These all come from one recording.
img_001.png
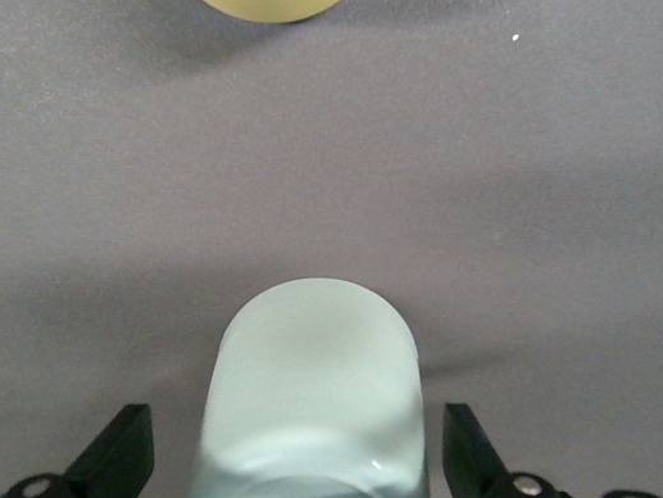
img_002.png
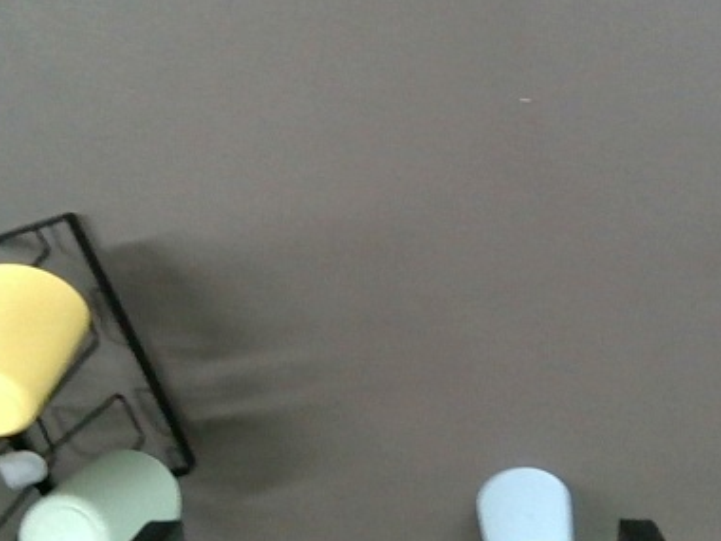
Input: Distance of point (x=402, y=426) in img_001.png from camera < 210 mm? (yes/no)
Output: yes
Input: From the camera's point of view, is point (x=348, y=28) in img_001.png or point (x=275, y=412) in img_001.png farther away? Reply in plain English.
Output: When point (x=275, y=412) in img_001.png and point (x=348, y=28) in img_001.png are compared by camera distance, the farther is point (x=348, y=28) in img_001.png.
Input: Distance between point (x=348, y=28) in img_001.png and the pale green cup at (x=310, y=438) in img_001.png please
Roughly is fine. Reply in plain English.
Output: The direct distance between point (x=348, y=28) in img_001.png and the pale green cup at (x=310, y=438) in img_001.png works out to 126 mm.
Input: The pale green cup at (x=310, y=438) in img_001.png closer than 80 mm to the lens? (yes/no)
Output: no
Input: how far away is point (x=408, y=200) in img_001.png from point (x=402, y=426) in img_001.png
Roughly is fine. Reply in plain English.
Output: In the real scene, point (x=402, y=426) in img_001.png and point (x=408, y=200) in img_001.png are separated by 84 mm, point to point.
